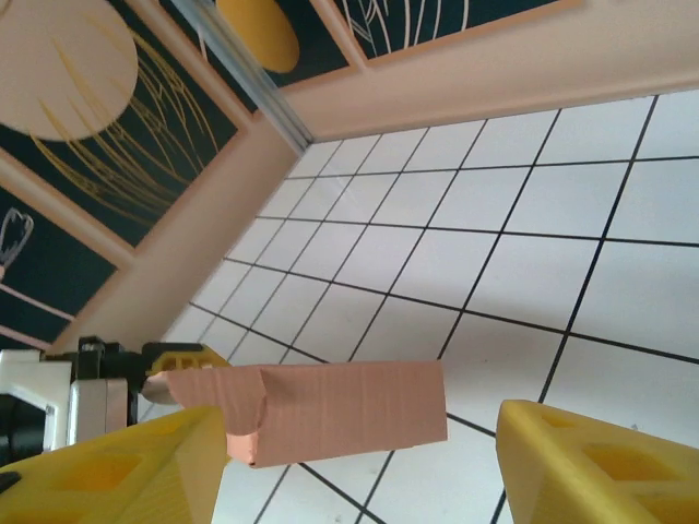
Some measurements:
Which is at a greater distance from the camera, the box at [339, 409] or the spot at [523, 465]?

The box at [339, 409].

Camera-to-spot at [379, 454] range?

About 0.381 metres.

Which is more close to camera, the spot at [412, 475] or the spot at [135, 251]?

The spot at [412, 475].

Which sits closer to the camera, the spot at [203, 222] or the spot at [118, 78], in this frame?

The spot at [118, 78].

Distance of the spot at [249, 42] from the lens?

About 0.797 metres.

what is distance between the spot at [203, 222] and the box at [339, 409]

About 0.711 metres.

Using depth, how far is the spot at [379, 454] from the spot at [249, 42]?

About 0.749 metres.

